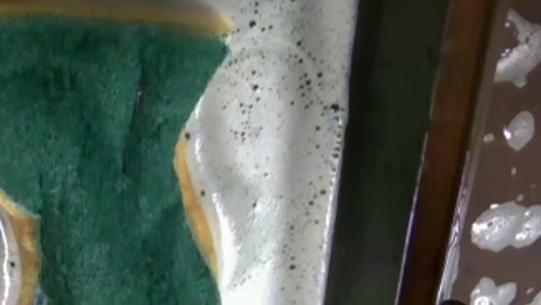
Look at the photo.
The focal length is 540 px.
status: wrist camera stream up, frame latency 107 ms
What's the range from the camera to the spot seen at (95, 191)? 5.2 inches
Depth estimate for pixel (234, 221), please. 7.3 inches
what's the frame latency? 107 ms
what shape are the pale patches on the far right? irregular rounded blobs
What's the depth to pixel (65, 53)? 4.6 inches
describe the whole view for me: It's a close-up with a dark green textured area on the left, edged in yellow-orange, beside a shiny white area covered in dark specks. Further right are a dark band and a brown strip running roughly top to bottom. Past those is a brownish surface with shiny pale blobs on it.
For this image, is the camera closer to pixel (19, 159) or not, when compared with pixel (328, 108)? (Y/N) Y
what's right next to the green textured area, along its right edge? A glossy white speckled area is next to it, with a yellow-orange rim along part of the border.
